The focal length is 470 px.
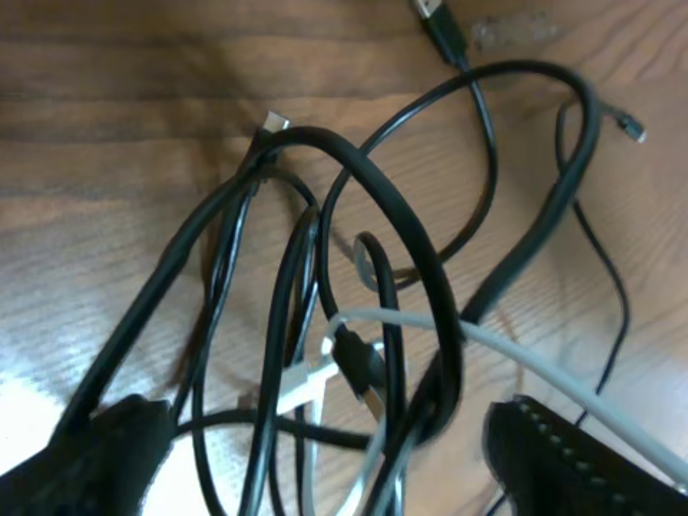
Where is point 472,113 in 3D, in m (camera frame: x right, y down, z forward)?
(0.072, -0.081, 0.265)

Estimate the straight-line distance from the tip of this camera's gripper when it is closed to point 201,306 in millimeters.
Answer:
108

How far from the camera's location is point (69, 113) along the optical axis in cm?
15.2

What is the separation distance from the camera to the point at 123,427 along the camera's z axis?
0.08 metres

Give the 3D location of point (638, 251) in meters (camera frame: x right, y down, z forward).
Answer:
(0.255, -0.006, 0.409)

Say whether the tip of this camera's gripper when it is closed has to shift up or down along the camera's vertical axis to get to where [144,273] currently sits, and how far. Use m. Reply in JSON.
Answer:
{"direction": "up", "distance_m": 0.028}

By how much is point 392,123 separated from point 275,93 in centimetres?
6.4

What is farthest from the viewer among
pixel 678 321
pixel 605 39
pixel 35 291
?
pixel 678 321

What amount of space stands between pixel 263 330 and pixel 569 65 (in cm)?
26.9

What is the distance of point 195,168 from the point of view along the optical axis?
0.587 ft

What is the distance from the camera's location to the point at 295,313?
210 millimetres

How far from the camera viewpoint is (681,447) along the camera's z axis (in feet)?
1.77

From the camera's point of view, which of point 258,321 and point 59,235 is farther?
point 258,321

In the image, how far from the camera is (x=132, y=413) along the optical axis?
0.09 m

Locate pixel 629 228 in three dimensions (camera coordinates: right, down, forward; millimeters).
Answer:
(238, -24, 393)

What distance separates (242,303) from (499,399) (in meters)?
0.20

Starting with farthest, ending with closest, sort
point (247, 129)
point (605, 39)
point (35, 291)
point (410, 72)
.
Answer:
1. point (605, 39)
2. point (410, 72)
3. point (247, 129)
4. point (35, 291)

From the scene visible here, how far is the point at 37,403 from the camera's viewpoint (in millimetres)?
157

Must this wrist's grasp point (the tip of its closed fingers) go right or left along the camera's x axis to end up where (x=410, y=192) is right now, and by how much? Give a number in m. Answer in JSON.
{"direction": "right", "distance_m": 0.039}

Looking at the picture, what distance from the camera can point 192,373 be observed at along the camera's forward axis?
0.19m

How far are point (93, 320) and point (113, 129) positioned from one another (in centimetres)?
6.8

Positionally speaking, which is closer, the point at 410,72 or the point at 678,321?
the point at 410,72

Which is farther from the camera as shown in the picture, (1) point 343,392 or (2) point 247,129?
(1) point 343,392

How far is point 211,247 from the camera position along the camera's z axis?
0.19 m

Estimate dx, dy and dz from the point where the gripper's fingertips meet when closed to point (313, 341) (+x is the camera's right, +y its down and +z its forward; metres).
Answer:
(-0.011, 0.006, 0.126)

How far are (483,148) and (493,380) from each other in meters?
0.15

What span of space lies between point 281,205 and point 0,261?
0.342ft
